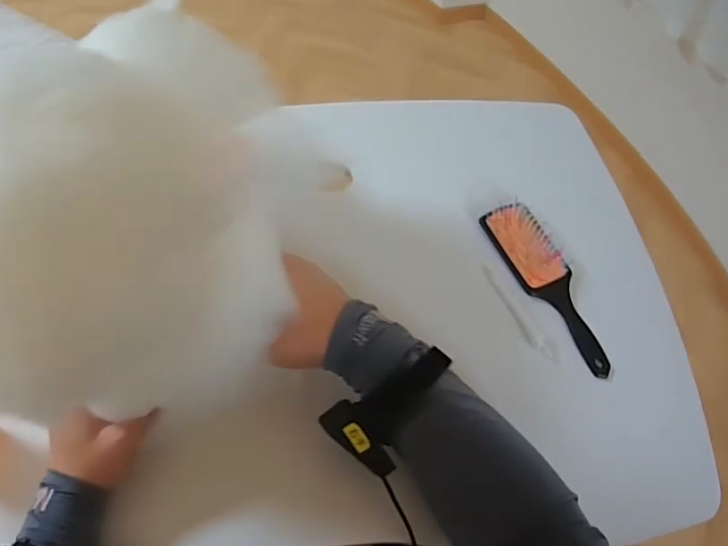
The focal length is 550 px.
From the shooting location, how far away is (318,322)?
44.0cm

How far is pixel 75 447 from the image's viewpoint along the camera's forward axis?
37.5cm

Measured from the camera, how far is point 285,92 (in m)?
2.21

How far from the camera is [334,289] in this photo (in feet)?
1.50

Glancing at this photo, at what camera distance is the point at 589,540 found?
340 mm

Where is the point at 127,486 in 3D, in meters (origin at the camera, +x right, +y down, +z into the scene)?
(-0.186, 0.173, 0.391)

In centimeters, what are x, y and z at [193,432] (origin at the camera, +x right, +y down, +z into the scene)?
(-13.3, 12.7, 40.6)

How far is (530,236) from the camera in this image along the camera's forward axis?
0.60m

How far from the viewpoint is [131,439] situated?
394mm

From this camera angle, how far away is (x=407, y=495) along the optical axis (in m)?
0.42

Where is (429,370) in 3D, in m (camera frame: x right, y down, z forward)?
(0.052, 0.074, 0.420)

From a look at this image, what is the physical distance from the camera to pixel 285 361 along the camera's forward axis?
434 millimetres
